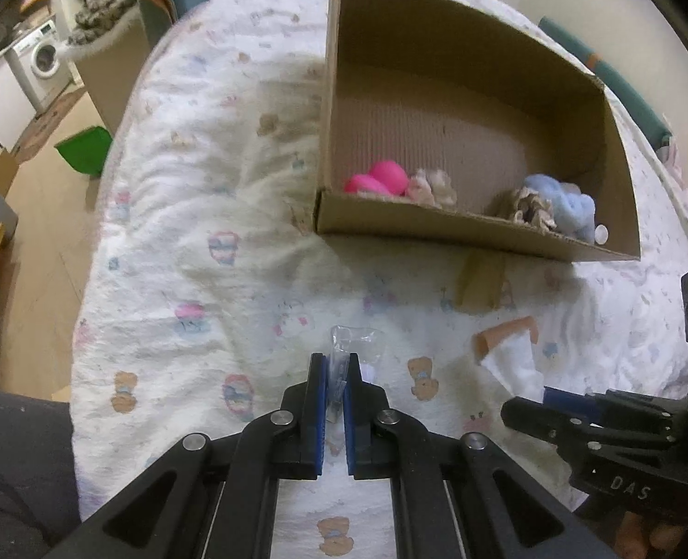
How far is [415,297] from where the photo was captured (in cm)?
18.9

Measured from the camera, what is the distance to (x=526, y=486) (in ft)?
0.149

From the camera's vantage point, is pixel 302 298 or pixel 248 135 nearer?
pixel 302 298

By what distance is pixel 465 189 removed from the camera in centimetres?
22.4

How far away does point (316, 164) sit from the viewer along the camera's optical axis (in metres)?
0.217

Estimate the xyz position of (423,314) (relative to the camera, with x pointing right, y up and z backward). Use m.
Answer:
(0.054, -0.023, -0.186)

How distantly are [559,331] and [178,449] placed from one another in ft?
0.885

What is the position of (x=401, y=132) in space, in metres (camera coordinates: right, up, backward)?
(0.051, 0.128, -0.221)

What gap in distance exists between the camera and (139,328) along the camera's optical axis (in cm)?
14.6

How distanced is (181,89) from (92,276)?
0.695 feet

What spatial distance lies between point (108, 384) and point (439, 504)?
19.2cm

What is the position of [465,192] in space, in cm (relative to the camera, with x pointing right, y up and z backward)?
(10.6, 7.6, -22.4)

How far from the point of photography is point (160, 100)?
20.3 centimetres

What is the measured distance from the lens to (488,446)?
0.062 meters

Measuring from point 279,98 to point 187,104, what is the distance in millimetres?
94

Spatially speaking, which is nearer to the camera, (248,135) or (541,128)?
(248,135)

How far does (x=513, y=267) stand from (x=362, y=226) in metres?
0.140

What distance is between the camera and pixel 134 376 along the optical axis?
13.7 cm

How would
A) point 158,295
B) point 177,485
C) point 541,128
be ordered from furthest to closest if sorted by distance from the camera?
point 541,128 > point 158,295 > point 177,485

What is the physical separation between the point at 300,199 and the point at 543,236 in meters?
0.169

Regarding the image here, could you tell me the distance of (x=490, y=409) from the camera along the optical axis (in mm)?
163

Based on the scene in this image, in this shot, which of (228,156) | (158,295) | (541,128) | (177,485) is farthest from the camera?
(541,128)

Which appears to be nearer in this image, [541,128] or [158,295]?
[158,295]
